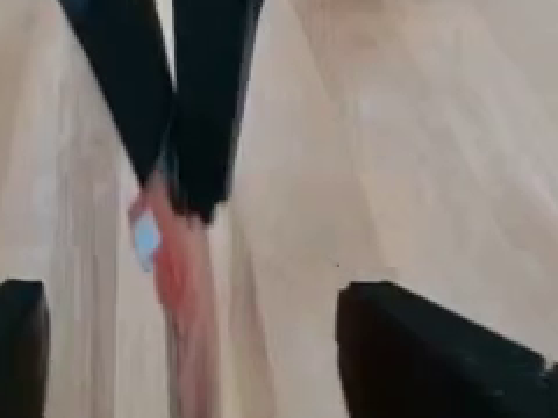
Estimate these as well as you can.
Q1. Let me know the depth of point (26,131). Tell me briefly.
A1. The photo places point (26,131) at a depth of 12.3 inches.

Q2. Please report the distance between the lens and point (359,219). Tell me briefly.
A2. The camera is separated from point (359,219) by 11.6 inches.

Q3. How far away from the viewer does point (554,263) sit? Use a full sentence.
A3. Seen from the camera, point (554,263) lies at a depth of 11.4 inches.

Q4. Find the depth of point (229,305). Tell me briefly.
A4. Measured from the camera, point (229,305) is 10.1 inches away.

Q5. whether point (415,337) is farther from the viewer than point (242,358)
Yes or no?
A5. no

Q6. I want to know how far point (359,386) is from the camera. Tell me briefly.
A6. The depth of point (359,386) is 4.1 inches.

